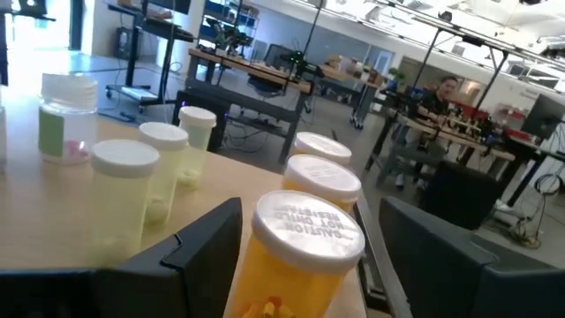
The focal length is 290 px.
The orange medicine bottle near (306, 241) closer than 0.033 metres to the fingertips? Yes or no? Yes.
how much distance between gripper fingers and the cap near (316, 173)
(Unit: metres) The cap near (316, 173) is 0.056 metres away.
